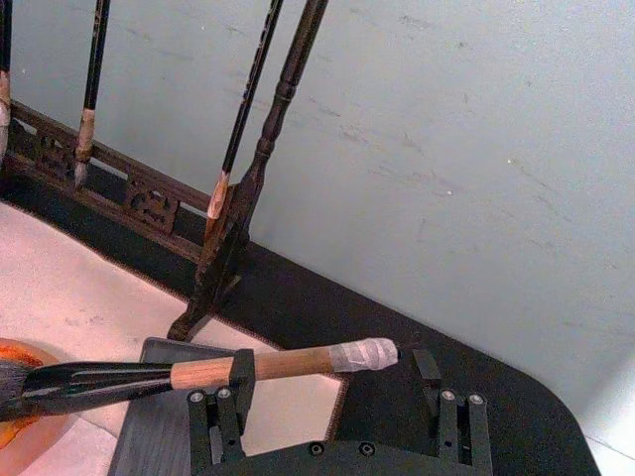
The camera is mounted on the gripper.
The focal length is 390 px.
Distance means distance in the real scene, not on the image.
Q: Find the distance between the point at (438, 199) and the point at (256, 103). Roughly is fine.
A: Roughly 23 centimeters.
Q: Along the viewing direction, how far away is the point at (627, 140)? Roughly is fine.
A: Roughly 35 centimeters.
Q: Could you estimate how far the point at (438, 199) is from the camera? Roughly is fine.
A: Roughly 42 centimeters.
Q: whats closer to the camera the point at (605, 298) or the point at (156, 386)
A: The point at (156, 386).
